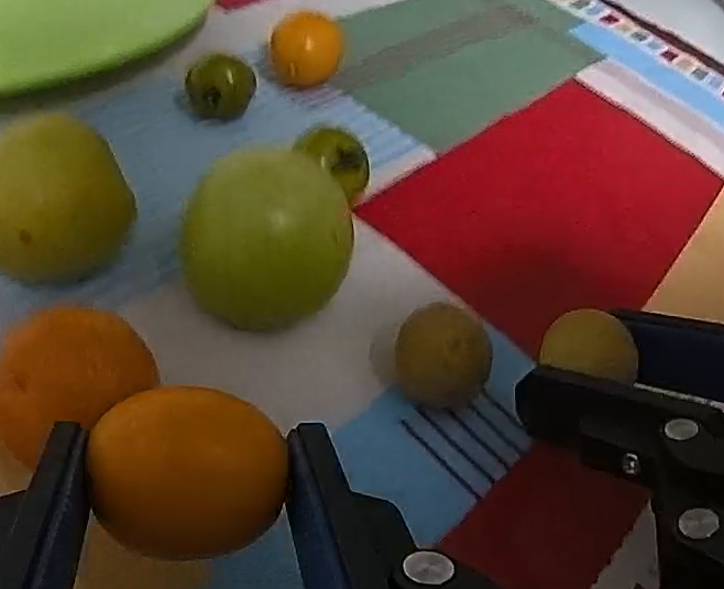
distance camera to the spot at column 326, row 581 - 0.086 m
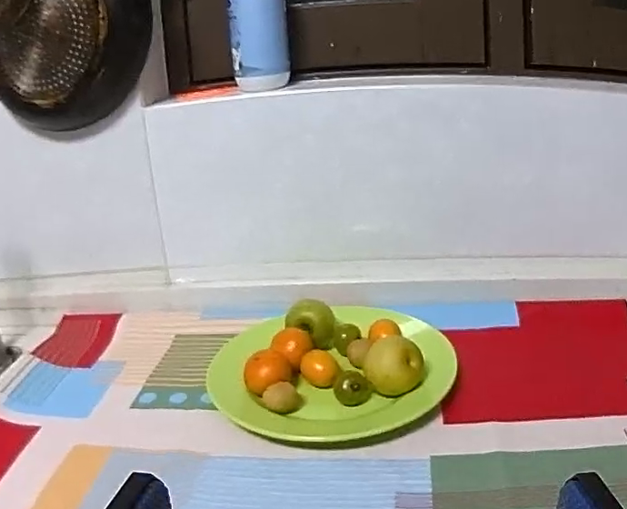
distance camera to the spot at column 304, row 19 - 0.587 m
